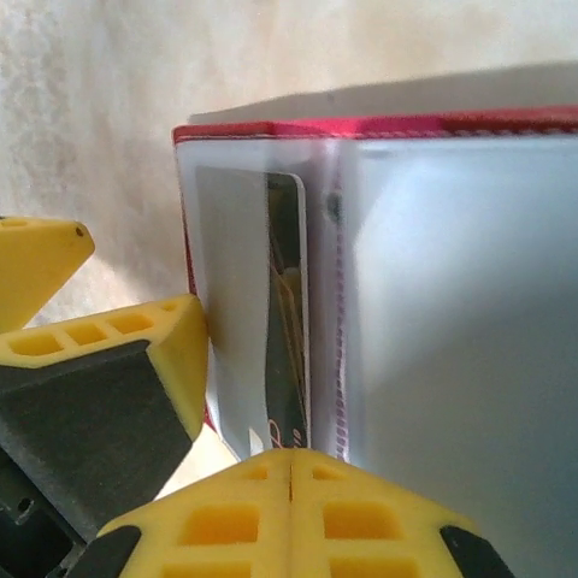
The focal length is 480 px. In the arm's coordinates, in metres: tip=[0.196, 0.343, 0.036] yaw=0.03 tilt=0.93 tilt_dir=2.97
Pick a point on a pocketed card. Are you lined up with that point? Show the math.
Pocketed card: at (288, 316)
Where the gripper would land, going straight down: (367, 435)
Offset right in the image ≈ -0.022 m
Offset up in the image ≈ 0.024 m
Image right, in the arm's axes = (cos(yaw), sin(yaw)) = (cos(0.03), sin(0.03)) = (1.000, 0.030)
Image up, in the arm's axes = (-sin(yaw), cos(yaw)) = (-0.030, 1.000)
Move = offset right × image right + offset up × image up = -0.022 × (1.000, 0.030) + 0.024 × (-0.030, 1.000) = (-0.023, 0.023) m
Target = tip + move = (0.196, 0.343) + (-0.023, 0.023) = (0.173, 0.366) m
Length of the move = √((-0.023)² + 0.023²) = 0.033 m
Lined up (within 0.02 m)? 0.033 ≥ 0.02, so no
